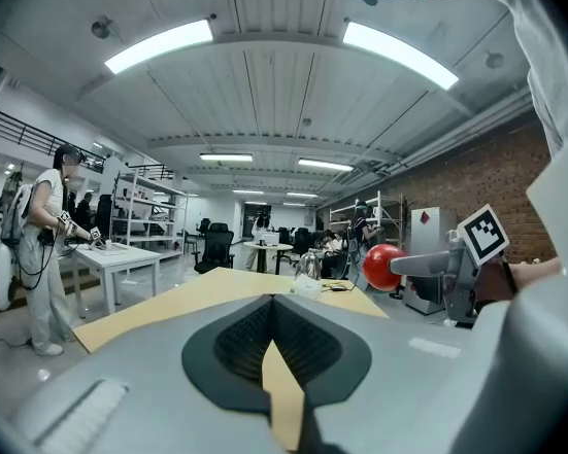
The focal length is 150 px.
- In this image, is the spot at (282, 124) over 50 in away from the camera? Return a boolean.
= true
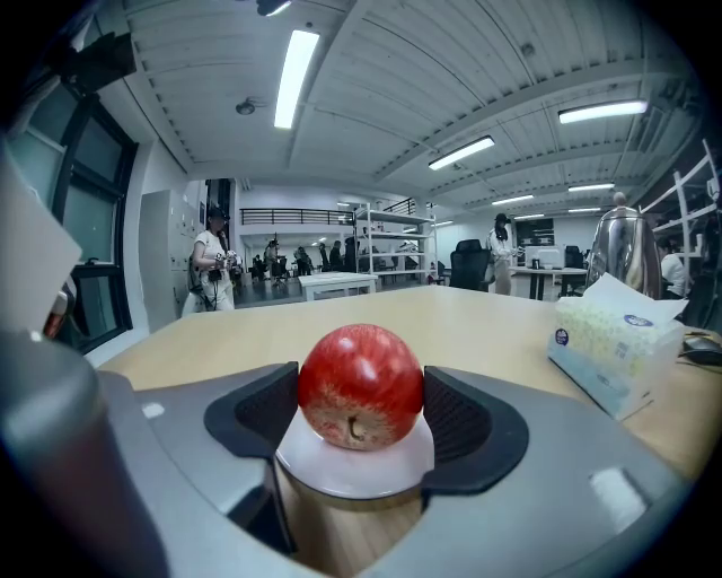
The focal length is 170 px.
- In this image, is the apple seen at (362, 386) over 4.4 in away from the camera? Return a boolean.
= false
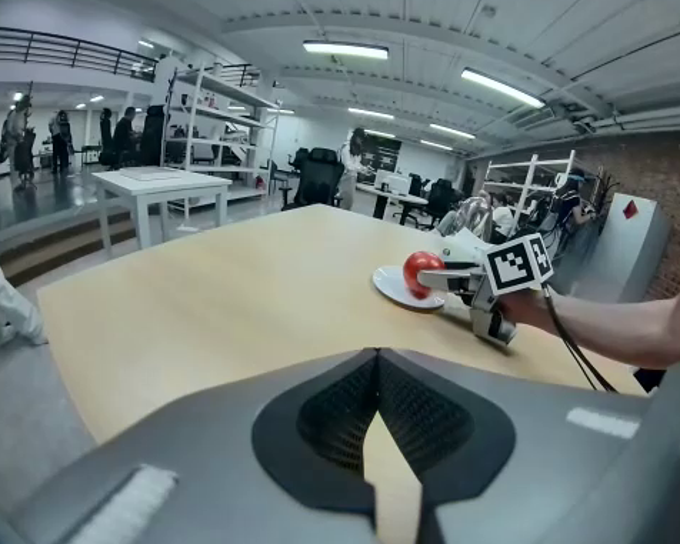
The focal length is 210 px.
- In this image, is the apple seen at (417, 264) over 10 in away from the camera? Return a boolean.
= true
